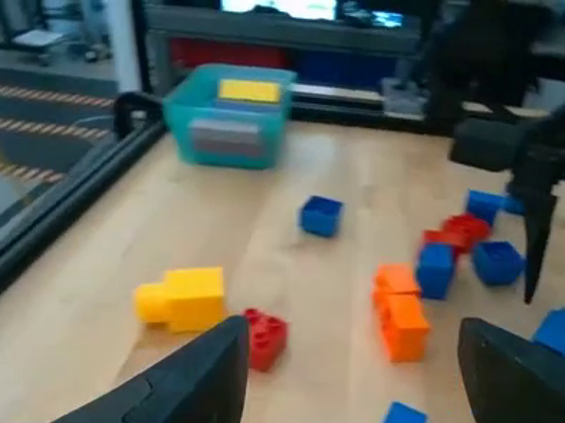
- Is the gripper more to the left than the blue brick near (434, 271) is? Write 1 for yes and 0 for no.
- 1
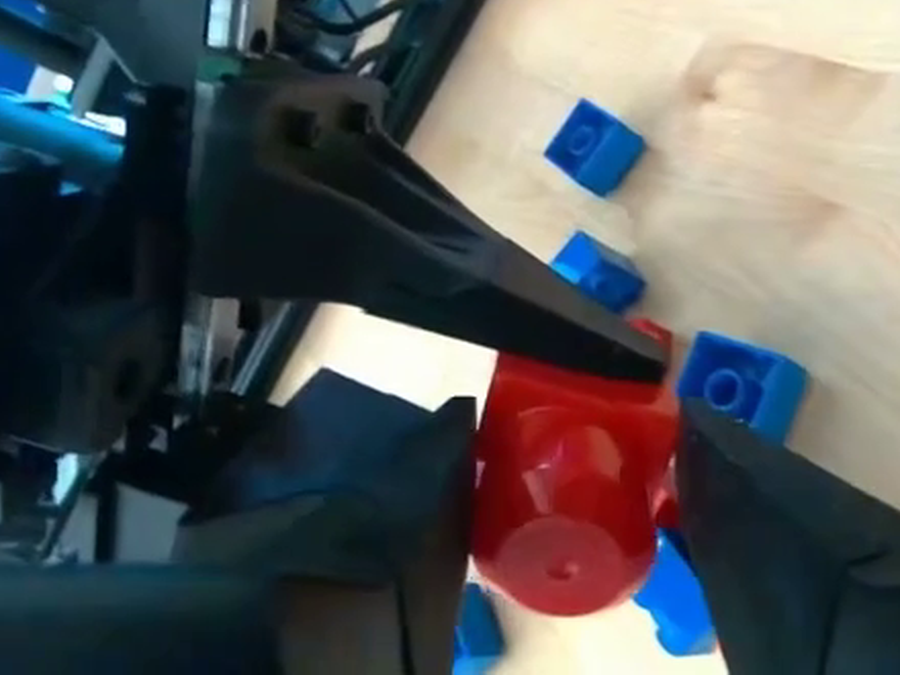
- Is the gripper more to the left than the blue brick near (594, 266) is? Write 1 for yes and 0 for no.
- 1
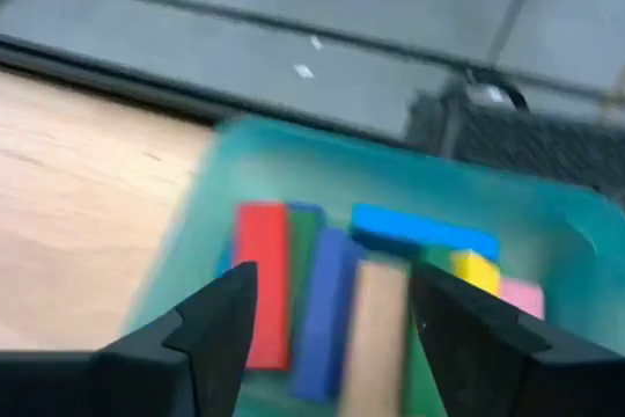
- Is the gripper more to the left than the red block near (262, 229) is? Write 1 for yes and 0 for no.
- 0
